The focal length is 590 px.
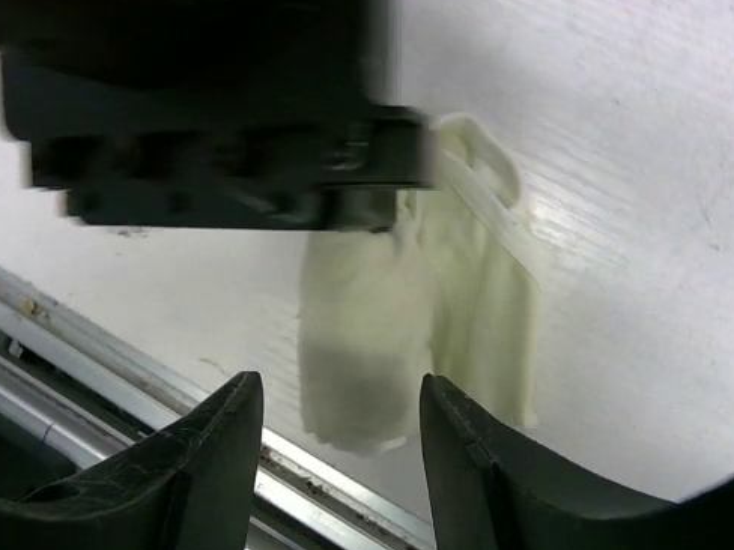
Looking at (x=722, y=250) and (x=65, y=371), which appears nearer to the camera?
(x=722, y=250)

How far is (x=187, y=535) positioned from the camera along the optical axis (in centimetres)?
8.1

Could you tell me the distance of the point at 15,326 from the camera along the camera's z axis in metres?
0.232

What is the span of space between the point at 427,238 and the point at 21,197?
0.159 meters

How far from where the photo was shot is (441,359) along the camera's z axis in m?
0.189

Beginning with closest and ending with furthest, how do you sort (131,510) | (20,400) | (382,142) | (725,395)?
(131,510), (382,142), (725,395), (20,400)

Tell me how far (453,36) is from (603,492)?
0.537 ft

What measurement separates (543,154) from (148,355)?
0.510ft

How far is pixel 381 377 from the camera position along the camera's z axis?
0.174 m

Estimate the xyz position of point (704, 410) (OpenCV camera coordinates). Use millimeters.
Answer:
(104, 42, 183)

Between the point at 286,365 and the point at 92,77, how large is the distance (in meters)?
0.131

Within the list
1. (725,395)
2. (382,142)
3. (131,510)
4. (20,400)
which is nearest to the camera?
(131,510)

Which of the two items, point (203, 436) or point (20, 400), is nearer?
point (203, 436)

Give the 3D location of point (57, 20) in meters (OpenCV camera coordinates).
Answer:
(-0.036, -0.030, 0.069)

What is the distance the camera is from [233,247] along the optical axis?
21.0cm

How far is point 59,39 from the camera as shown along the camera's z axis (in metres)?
0.073

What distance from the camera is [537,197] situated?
0.193 m

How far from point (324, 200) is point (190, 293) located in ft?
0.427

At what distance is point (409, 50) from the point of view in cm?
20.1

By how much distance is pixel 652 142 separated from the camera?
7.38 inches

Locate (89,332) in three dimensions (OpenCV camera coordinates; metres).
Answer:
(-0.107, 0.022, 0.222)

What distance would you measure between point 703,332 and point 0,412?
0.837 feet

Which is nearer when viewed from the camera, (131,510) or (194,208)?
(131,510)
